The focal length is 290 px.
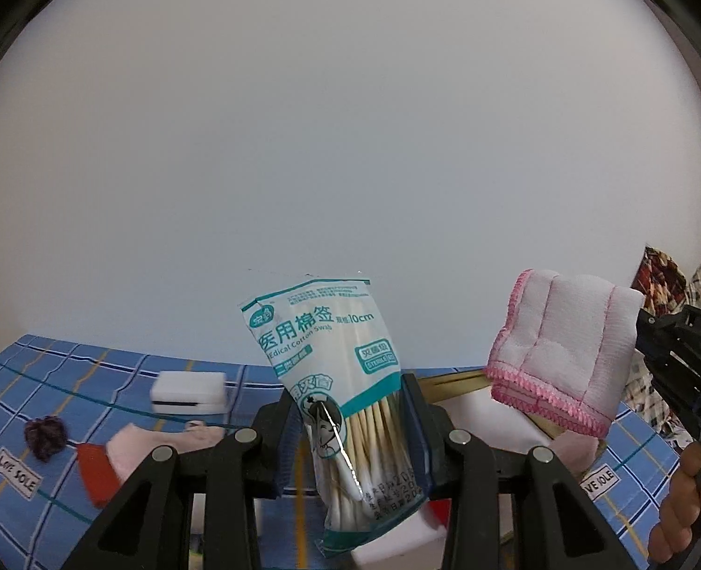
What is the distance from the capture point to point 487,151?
0.992 ft

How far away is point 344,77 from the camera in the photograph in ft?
0.857

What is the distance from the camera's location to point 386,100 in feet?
0.902

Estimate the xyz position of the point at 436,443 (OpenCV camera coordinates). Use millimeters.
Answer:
(25, 45, 72)

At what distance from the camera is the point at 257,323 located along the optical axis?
0.340 feet

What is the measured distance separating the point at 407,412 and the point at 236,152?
310 millimetres

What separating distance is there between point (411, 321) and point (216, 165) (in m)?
0.312

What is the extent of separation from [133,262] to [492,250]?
0.485 metres

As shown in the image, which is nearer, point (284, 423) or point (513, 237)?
point (284, 423)

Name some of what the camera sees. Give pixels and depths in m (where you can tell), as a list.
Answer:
- dark purple scrunchie [43, 433]
- white sponge block [188, 391]: 0.256 m
- blue checked tablecloth [67, 373]

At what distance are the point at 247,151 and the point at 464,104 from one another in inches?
10.25

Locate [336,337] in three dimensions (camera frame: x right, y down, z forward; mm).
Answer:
(-5, 19, 106)

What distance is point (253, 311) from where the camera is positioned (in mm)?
105

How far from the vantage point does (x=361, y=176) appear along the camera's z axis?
30.7cm

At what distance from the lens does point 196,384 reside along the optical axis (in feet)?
0.891

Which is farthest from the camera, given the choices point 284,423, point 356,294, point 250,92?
point 250,92

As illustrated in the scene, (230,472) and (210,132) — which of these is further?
(210,132)

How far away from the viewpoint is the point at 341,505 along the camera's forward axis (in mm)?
83
